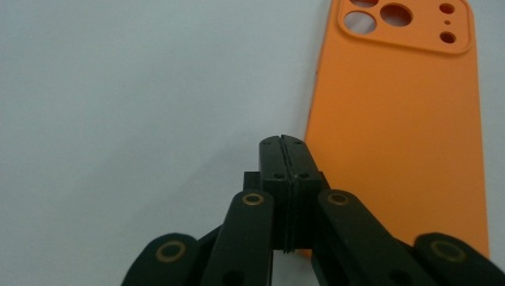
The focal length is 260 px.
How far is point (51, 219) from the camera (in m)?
0.116
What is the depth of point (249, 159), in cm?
12.4
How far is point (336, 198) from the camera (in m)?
0.071
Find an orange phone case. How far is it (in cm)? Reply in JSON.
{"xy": [393, 140], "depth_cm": 11.8}
